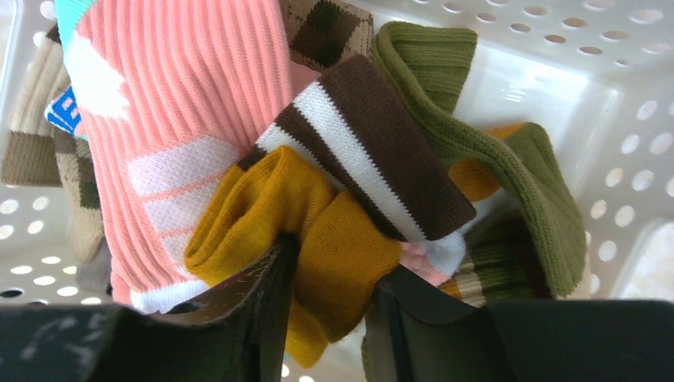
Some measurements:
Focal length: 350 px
From the jaws, how far left or right is the basket at (509, 79)? In centimeters, please. Roughly is fine.
Right by 9 cm

Teleop check — nudging the hand 3 cm forward, would it still be short of the basket at (509, 79)?
Yes

how far to the yellow sock at (318, 223) from the fingertips
In centimeters, please. Roughly is fine.
4 cm

